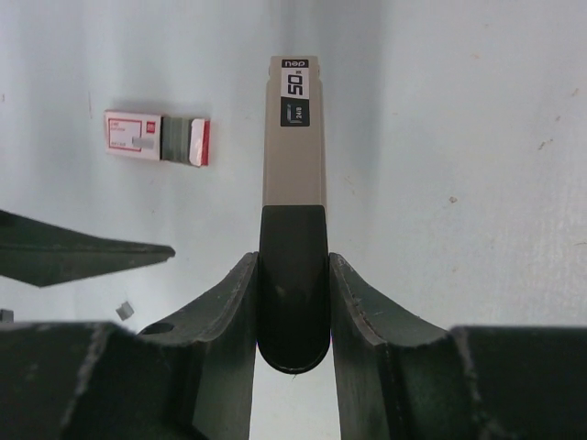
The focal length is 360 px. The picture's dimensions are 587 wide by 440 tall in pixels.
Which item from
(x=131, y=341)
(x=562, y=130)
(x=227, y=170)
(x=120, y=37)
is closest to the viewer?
(x=131, y=341)

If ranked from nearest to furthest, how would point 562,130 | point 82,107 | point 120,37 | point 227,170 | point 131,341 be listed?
point 131,341 → point 562,130 → point 227,170 → point 120,37 → point 82,107

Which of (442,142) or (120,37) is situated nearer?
(442,142)

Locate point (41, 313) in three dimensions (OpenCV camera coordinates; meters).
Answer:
(-0.313, 0.117, 0.445)

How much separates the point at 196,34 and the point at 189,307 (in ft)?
0.892

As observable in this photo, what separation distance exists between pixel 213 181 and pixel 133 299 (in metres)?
0.164

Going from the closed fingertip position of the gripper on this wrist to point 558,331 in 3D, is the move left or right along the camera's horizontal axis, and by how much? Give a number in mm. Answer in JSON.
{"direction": "right", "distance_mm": 27}

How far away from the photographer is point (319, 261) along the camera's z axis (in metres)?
0.137

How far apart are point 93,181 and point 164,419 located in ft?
1.227

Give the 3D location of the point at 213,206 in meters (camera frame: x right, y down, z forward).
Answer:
(-0.068, -0.012, 0.312)

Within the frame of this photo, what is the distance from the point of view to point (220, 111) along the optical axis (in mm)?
294

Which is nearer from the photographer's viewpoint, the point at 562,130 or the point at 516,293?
the point at 562,130

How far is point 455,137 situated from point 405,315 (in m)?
0.178

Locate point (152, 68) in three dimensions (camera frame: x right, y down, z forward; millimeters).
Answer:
(-123, -135, 317)

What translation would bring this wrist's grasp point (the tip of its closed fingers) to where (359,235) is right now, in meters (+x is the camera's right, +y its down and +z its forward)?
(0.050, -0.006, 0.112)

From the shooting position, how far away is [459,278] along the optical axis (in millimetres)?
237

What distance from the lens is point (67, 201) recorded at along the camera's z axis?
392 millimetres

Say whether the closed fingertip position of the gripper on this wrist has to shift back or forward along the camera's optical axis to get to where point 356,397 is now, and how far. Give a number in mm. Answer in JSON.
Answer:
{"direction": "back", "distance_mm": 66}

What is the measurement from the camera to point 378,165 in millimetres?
249

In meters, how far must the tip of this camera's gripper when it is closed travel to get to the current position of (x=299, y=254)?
0.012

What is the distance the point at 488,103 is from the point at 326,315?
6.82 inches

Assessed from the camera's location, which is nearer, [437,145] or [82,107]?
[437,145]

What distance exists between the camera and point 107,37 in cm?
33.3

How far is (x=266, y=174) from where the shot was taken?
0.155m

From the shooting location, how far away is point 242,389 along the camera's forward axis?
100 mm

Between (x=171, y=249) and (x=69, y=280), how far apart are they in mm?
55

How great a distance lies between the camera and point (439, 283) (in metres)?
0.243
